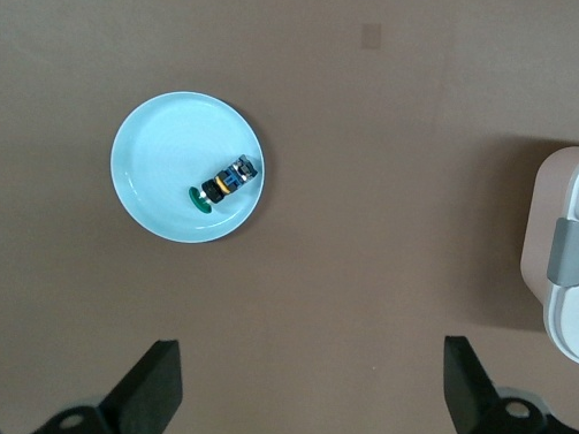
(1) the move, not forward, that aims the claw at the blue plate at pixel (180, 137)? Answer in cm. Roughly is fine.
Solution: 19 centimeters to the left and 8 centimeters up.
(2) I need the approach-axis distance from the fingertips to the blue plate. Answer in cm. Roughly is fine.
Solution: Approximately 39 centimeters.
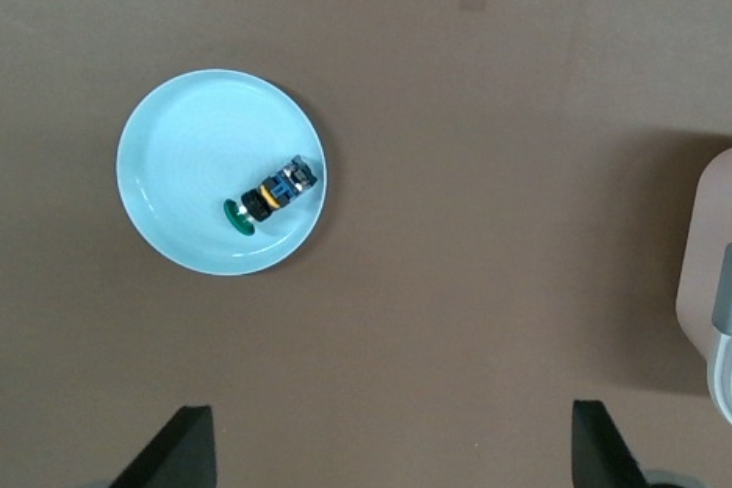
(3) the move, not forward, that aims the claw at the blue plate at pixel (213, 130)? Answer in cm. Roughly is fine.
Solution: 19 centimeters to the left and 8 centimeters up.
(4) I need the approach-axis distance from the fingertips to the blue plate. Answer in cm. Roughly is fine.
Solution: Approximately 39 centimeters.
